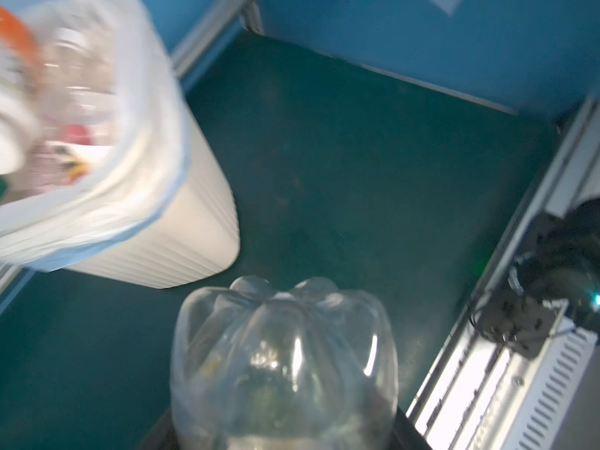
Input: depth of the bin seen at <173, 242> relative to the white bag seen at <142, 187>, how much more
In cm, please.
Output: 9.0
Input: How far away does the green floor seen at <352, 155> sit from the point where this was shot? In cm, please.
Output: 48.6
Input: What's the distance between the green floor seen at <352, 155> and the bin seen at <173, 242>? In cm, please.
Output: 34.6
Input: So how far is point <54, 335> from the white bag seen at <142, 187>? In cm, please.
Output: 46.3
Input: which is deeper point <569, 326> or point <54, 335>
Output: point <54, 335>
